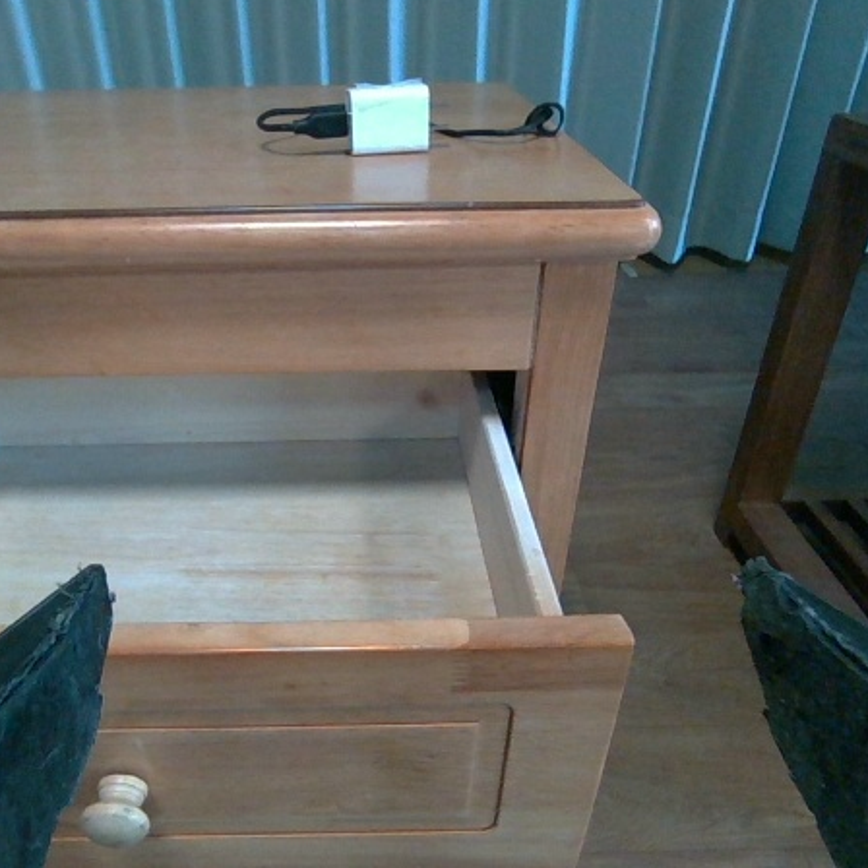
fingertips to the white charger block (cm): 39.6
lateral move to align with the drawer seen at (351, 679) (cm; count right as positive): -0.8
Fingers up or down in cam image for the drawer seen at (351, 679): down
the drawer seen at (351, 679) offset from fingertips along pointing direction (cm): 10.8
